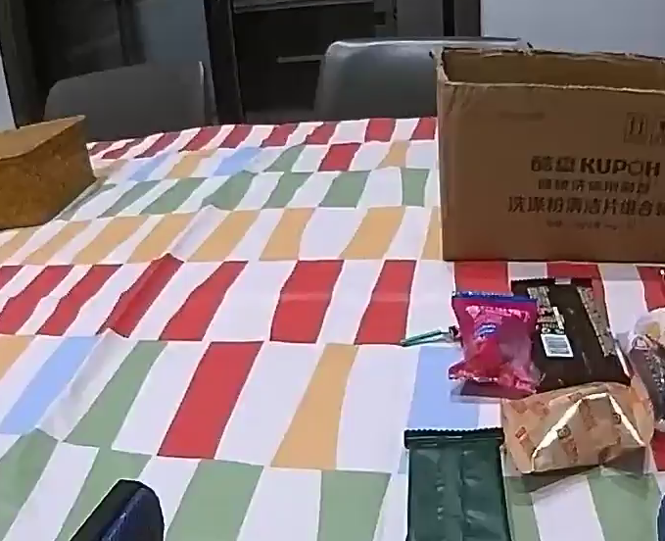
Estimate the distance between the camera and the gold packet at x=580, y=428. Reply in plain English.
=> It's roughly 275 mm from the lens.
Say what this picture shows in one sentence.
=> A table with a colorful patterned cloth holds a cardboard box, several packets and a brown container.
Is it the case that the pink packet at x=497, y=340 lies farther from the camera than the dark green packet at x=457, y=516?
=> yes
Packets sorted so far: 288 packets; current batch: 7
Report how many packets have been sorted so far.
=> 288 packets
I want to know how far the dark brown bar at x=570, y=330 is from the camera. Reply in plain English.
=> About 367 mm.
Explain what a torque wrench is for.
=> A torque wrench tightens a bolt or nut to a specific set torque.
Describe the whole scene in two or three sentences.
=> A table is covered with a white cloth patterned with red, green, yellow and blue blocks. A cardboard box stands on the right with a group of colored packets in front of it, and a brown container sits on the left. Gray chairs are lined up along the far side of the table.
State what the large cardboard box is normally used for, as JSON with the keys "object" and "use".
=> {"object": "cardboard box", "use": "packing, storing and shipping goods"}
